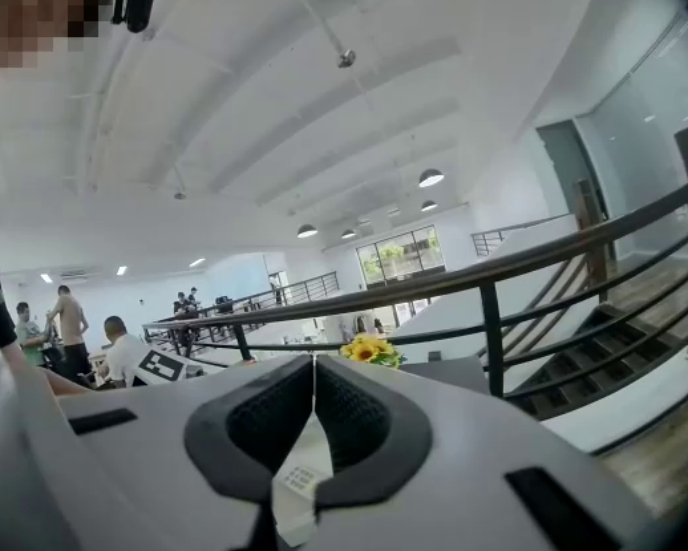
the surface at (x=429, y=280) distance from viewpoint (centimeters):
76.8
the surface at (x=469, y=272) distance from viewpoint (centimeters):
72.3
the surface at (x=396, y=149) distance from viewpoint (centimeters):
494.8
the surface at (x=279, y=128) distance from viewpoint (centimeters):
315.7
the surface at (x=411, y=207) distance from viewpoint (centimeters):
705.9
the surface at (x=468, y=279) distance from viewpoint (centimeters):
72.5
